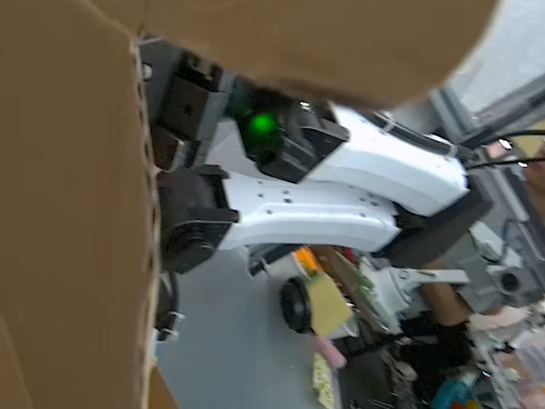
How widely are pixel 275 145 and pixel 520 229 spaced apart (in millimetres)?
520

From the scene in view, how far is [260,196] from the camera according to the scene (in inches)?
18.92

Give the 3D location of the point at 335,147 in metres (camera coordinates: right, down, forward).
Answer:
(0.042, -0.041, 0.406)

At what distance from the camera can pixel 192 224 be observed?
44.0 centimetres

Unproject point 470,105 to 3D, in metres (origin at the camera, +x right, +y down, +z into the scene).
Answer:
(0.258, -0.129, 0.785)

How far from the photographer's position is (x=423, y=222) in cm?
54.8

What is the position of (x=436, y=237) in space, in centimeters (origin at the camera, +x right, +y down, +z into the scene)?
(15.1, 3.1, 55.0)

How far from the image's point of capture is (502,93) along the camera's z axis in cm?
78.1

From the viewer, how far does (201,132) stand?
0.27 m

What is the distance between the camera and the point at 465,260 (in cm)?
87.8

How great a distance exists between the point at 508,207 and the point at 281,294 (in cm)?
35.1

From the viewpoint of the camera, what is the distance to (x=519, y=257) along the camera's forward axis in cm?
83.3

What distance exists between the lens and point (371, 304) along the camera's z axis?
1003mm

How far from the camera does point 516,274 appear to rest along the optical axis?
2.808 feet
